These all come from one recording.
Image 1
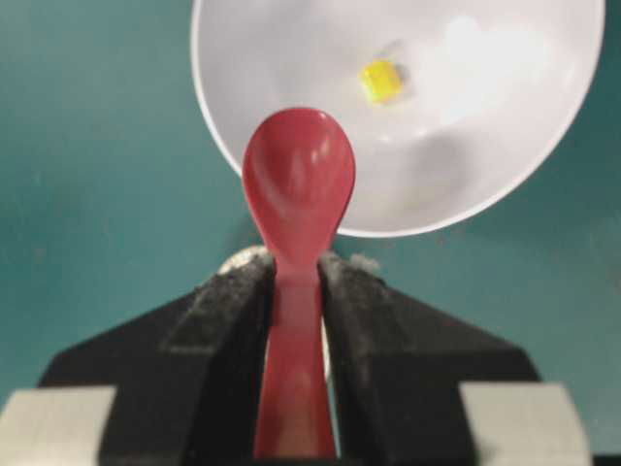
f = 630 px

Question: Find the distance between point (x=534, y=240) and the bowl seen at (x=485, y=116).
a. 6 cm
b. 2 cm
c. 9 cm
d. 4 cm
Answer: a.

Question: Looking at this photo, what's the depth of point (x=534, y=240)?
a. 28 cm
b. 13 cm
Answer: a.

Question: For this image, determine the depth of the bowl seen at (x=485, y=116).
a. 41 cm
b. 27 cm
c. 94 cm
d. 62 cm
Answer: b.

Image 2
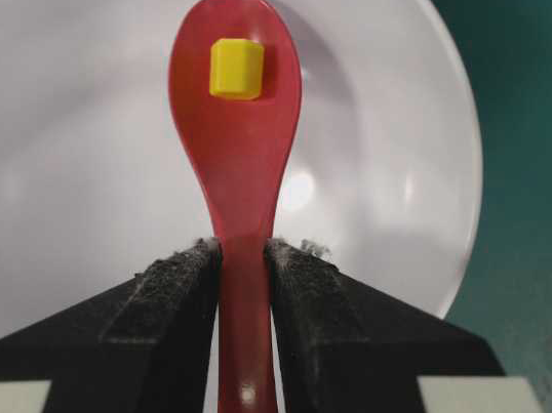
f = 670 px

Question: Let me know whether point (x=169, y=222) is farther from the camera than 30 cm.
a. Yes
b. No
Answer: b.

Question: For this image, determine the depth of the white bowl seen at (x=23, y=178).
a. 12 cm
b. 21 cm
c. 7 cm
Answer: b.

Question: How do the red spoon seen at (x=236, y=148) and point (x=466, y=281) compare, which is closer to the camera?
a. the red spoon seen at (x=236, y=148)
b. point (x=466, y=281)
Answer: a.

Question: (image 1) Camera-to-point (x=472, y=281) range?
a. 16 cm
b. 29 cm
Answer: b.

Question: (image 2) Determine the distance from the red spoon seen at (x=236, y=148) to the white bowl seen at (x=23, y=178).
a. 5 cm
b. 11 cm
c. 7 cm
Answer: c.

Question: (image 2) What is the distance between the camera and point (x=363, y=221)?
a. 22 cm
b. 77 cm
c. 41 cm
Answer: a.

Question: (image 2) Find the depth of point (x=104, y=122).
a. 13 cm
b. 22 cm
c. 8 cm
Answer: b.

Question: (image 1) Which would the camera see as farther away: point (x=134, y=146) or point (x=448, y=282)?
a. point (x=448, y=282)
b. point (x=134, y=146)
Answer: b.

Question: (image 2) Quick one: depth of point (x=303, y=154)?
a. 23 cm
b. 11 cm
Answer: a.

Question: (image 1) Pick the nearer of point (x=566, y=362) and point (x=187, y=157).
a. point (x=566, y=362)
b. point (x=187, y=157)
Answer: a.

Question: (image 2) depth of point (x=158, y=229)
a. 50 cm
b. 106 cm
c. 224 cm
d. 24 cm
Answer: d.

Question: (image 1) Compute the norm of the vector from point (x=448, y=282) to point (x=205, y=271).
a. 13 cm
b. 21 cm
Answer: a.

